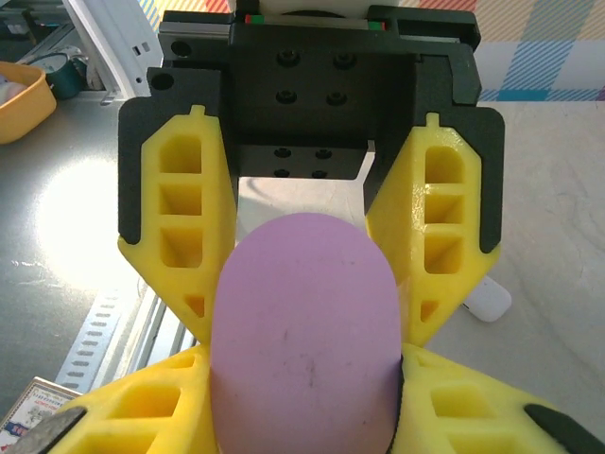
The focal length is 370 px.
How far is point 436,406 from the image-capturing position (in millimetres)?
67

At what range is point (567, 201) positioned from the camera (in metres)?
0.48

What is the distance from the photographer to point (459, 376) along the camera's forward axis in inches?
2.88

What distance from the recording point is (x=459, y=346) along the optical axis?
371mm

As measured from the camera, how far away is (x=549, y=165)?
1.729ft

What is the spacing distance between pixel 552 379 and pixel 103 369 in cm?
44.0

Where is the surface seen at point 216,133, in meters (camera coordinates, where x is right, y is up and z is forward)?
(-0.021, 0.024, 0.095)

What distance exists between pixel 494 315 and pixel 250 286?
0.37 meters

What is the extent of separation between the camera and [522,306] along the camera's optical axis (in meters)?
0.39

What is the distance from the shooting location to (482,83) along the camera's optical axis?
0.68m

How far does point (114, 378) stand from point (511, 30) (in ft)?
2.46

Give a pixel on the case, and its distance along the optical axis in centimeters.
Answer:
(306,331), 7.6 centimeters

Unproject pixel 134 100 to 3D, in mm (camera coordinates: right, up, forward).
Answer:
(-42, 33, 94)

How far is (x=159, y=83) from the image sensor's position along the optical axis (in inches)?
3.90

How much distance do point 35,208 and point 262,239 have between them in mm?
583

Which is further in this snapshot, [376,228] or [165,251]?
[376,228]

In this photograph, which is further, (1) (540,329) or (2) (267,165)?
(1) (540,329)

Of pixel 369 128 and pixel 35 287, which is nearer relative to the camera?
pixel 369 128
